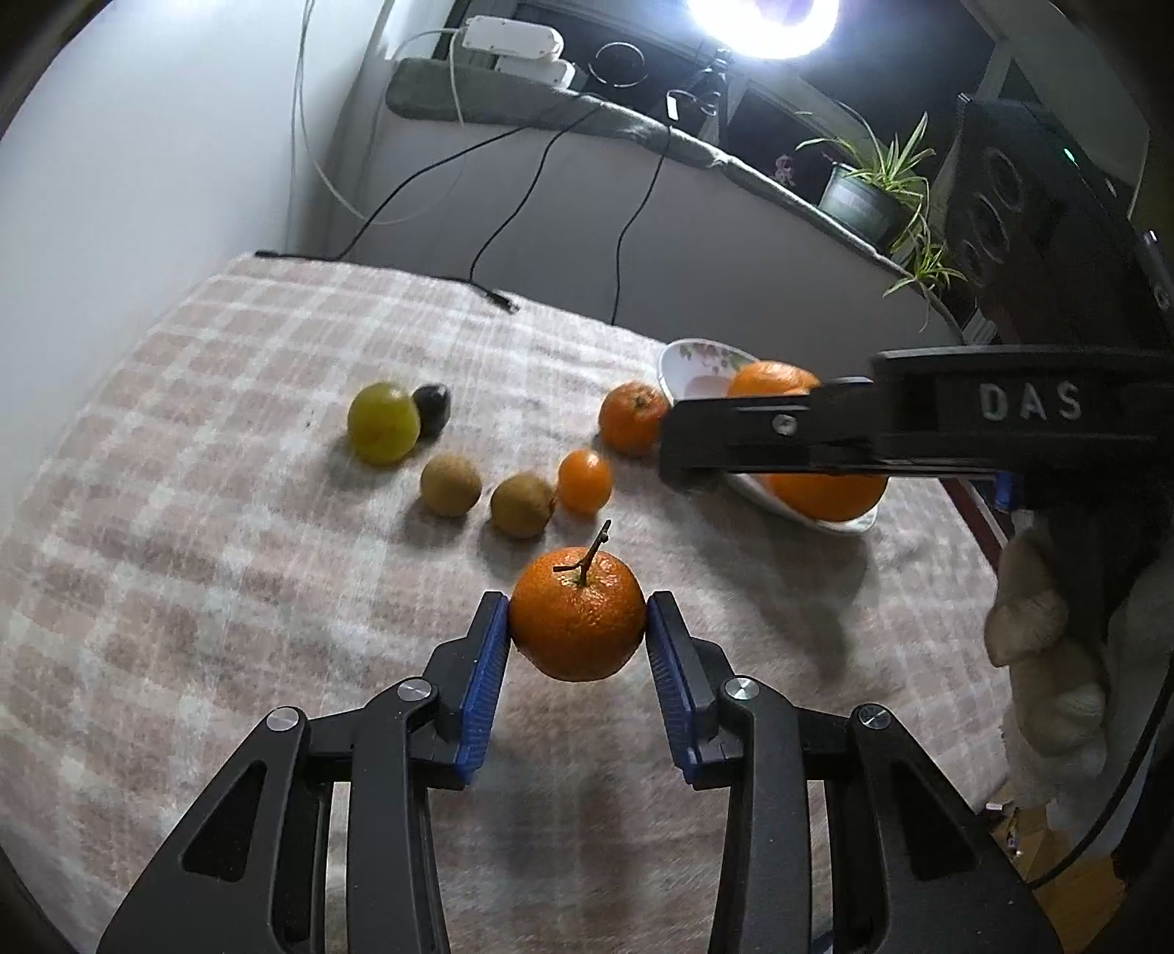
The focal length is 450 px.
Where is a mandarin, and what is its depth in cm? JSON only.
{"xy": [577, 630], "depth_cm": 10.9}
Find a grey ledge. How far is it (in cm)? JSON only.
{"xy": [654, 141], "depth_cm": 43.5}
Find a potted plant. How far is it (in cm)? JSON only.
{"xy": [872, 191], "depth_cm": 50.7}
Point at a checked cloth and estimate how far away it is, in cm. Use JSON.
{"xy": [219, 514], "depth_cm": 13.3}
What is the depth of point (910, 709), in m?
0.182
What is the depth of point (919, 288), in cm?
57.2
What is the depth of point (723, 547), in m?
0.224
